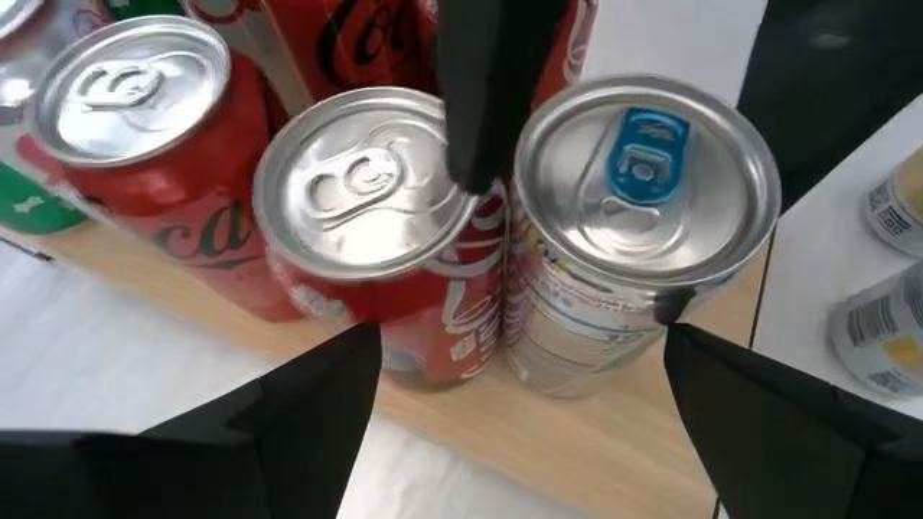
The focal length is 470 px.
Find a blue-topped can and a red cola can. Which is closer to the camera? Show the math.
Blue-topped can: at (649, 150), depth ≈ 9.5 cm
Red cola can: at (149, 98), depth ≈ 12.7 cm
Compare the depths: 9.5 < 12.7
Closer: blue-topped can
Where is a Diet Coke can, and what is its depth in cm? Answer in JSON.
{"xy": [235, 26], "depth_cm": 21.5}
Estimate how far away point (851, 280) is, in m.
0.267
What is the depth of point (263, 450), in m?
0.060
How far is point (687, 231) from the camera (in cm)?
9.1
